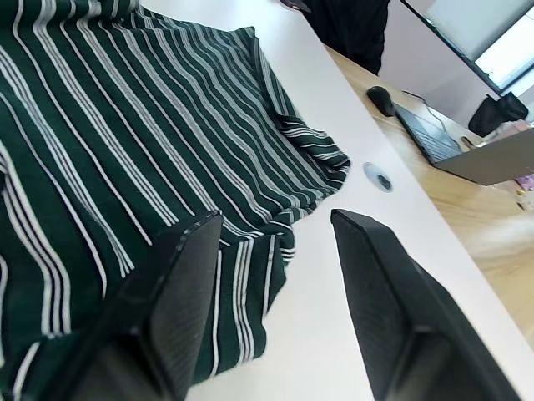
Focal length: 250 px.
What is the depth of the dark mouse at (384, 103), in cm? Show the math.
Physical size ~ 8.3 cm
Edge pixels: (373, 87), (393, 115)
Size in the image = sqrt((393 - 373)**2 + (115 - 87)**2) = 34 px
Depth = focal length * physical size / size in the image = 250 * 8.3 / 34 = 61.0 cm
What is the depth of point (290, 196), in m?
0.246
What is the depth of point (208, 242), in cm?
8.9
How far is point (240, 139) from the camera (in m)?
0.258
